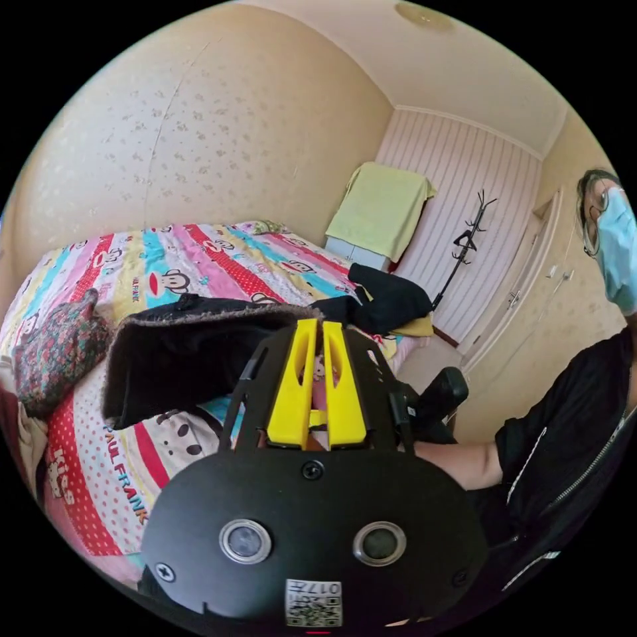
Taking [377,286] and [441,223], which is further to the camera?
[441,223]

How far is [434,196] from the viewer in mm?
1981

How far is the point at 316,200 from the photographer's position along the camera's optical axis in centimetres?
208.2

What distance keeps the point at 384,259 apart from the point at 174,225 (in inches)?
89.60

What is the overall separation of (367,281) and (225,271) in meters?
0.733

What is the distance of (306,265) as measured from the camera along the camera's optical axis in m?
1.256

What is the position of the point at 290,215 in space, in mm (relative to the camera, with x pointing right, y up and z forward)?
(-387, 1331, 2001)

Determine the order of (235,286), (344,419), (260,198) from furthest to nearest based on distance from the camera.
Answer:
(260,198) > (235,286) > (344,419)

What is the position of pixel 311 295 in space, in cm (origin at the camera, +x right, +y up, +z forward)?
(-5.6, 16.0, 93.3)

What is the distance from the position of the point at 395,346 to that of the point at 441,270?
2291mm

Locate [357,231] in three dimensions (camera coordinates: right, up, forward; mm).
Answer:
(462, 1257, 2248)

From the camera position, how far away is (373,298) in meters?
0.876

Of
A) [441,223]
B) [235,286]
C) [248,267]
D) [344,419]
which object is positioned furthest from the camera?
[441,223]

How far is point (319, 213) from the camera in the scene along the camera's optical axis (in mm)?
2251

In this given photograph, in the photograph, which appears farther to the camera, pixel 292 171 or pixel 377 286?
pixel 292 171

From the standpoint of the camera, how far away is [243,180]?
1.367 metres

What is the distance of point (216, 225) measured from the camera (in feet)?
4.767

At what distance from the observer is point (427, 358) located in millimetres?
2501

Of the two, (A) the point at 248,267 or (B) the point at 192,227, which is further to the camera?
(B) the point at 192,227

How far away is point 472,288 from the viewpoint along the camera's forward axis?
2208 mm

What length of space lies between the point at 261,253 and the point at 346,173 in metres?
1.951

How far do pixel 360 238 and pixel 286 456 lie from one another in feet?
8.380

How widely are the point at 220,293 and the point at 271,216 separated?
5.194 feet
